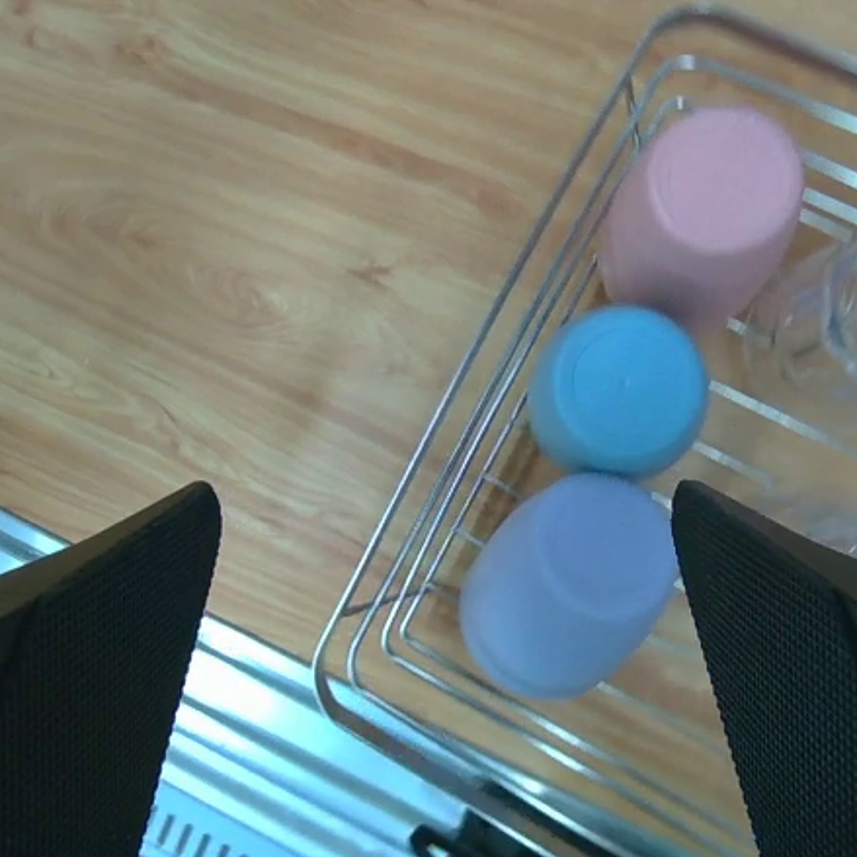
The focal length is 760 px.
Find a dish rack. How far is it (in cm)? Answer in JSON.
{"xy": [623, 768], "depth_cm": 37.0}
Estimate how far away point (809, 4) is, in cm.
38.5
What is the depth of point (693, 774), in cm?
36.8
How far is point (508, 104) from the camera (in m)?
0.404
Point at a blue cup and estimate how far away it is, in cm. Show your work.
Pixel: (619, 387)
Opposite edges: (530, 392), (707, 392)
Apparent size = 707 - 530 = 177 px
Physical size ~ 6.3 cm
Depth = focal length * physical size / apparent size = 760 * 6.3 / 177 = 27.1 cm
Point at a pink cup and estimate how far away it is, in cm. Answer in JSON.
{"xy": [701, 221], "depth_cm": 25.4}
